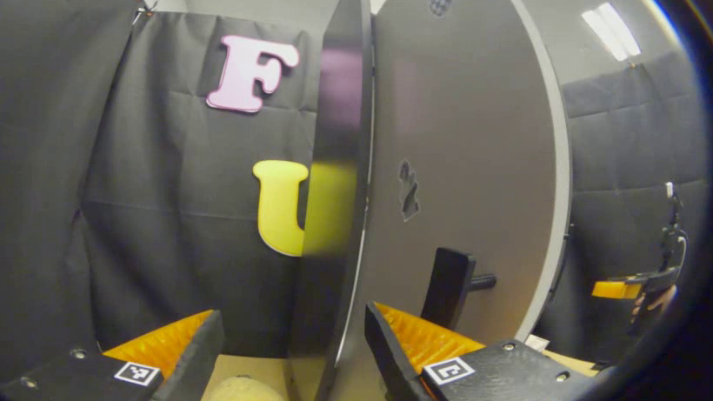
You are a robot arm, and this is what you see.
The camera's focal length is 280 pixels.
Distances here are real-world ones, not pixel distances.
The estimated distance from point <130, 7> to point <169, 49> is 31 centimetres.
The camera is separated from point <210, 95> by 74 centimetres.
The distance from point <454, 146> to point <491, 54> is 9 centimetres.
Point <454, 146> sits 22 centimetres from the camera.
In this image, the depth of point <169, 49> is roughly 66 centimetres.
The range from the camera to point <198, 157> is 71 centimetres.
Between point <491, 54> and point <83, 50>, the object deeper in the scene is point <83, 50>.
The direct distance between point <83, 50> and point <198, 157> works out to 55 centimetres.
